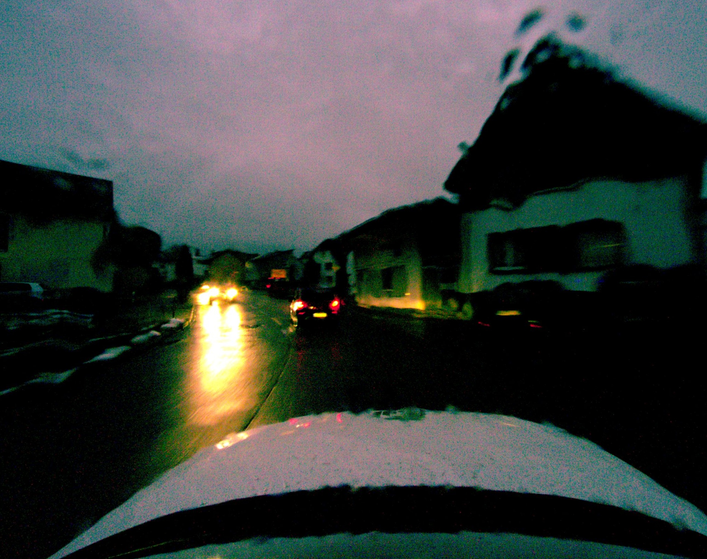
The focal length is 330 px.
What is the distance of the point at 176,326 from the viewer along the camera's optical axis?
13.2m

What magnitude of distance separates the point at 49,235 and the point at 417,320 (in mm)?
22304

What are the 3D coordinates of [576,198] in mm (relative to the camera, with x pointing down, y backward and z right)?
(-2602, -9953, 7265)

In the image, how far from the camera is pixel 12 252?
21150mm

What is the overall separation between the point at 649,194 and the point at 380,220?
991cm

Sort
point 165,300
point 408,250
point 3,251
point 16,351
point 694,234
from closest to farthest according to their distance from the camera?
1. point 16,351
2. point 694,234
3. point 165,300
4. point 408,250
5. point 3,251

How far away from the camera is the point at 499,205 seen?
12.0 meters

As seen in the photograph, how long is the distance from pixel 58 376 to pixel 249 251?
41.3m

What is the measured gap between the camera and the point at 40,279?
71.5 ft

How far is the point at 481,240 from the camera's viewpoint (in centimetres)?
1244

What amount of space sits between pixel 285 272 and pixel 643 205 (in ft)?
140

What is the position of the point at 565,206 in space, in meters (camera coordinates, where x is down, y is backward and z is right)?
(-2.40, -10.18, 7.03)

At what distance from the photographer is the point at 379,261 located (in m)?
20.4

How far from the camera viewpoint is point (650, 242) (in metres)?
8.43

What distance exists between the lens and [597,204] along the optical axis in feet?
31.1

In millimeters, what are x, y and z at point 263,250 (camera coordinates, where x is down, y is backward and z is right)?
(-3900, -46949, -11886)

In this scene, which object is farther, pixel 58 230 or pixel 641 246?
pixel 58 230

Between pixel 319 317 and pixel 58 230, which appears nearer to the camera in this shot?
pixel 319 317

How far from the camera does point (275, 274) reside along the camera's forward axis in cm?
4739

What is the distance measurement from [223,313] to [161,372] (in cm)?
2102

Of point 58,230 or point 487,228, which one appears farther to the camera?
point 58,230

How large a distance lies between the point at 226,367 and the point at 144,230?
122 feet

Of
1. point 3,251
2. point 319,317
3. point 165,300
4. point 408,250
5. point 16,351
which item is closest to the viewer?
point 16,351
